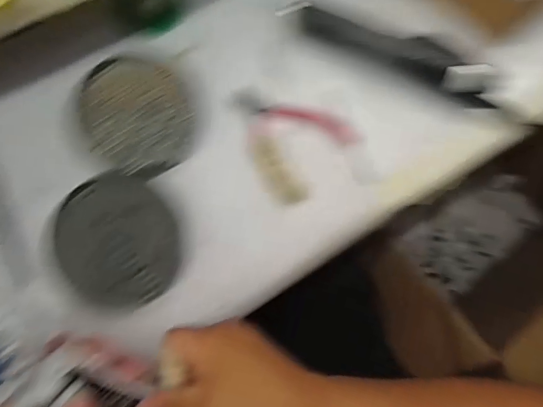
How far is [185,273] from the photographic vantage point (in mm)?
328

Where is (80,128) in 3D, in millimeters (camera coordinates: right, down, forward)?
(-173, -68, 338)

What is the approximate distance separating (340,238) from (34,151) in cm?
28.8

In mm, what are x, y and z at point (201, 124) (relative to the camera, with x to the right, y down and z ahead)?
(-65, -74, 349)

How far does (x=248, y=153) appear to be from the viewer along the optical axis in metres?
0.348

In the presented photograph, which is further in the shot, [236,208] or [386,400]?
[236,208]

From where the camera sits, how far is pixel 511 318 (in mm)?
891

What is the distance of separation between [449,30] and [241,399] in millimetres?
372

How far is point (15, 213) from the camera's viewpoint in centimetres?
33.3

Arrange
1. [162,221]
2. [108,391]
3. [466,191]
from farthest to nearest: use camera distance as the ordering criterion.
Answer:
[466,191], [162,221], [108,391]

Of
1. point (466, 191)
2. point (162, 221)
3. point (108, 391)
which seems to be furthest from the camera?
point (466, 191)

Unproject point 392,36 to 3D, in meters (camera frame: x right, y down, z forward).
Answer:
(0.120, -0.166, 0.372)

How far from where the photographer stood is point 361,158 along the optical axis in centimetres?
35.4

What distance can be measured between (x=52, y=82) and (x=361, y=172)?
298 mm

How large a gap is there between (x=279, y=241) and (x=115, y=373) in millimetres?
160

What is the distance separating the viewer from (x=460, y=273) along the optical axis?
1.046 meters

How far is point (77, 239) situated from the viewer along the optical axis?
322mm

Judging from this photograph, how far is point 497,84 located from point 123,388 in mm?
409

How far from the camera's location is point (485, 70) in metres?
0.344

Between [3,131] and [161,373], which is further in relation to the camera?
[3,131]

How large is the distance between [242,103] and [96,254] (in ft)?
0.620

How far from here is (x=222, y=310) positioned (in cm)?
32.7
